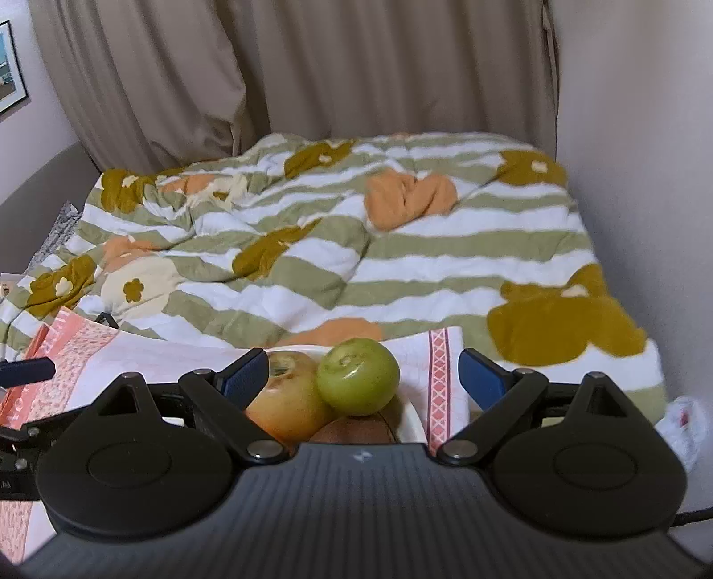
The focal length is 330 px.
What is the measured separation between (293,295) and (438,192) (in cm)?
40.2

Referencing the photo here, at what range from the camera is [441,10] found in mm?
814

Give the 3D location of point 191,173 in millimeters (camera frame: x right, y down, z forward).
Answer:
(-669, -400, 1155)

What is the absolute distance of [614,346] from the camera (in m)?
0.30

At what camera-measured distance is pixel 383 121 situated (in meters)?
1.17

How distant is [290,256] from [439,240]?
296mm

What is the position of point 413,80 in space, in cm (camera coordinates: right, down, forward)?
(18.9, -68.3, 102.5)

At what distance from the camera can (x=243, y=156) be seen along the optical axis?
1.14 meters

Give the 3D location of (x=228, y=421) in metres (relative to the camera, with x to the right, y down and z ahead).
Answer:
(-0.030, 0.034, 0.067)

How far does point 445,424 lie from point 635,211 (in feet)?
2.25

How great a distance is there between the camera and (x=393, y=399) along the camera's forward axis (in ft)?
0.71

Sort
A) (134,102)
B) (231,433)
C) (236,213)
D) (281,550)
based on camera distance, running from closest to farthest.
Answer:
(281,550) → (231,433) → (236,213) → (134,102)

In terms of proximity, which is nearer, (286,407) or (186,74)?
(286,407)

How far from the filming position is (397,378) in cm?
20.3

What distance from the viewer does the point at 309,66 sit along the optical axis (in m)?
1.04

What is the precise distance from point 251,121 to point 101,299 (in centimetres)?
86.3

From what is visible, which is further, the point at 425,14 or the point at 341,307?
the point at 425,14

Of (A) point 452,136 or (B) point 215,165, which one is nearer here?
(A) point 452,136

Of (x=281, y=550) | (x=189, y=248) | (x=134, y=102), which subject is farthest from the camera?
(x=134, y=102)

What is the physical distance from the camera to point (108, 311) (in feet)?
2.26

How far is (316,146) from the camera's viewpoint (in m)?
1.07

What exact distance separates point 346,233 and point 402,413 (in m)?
0.49

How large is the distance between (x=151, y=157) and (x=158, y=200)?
544 mm
